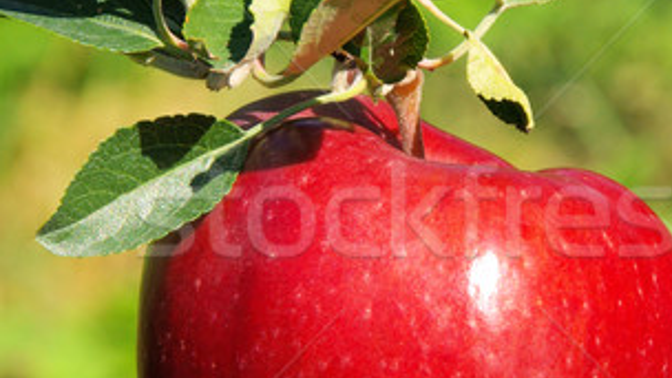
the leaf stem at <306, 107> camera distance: 33.3 cm
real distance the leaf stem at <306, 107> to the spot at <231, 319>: 4.4 cm
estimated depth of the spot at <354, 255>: 35.1 cm
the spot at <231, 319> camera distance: 36.1 cm
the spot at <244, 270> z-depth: 36.1 cm
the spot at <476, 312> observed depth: 35.1 cm
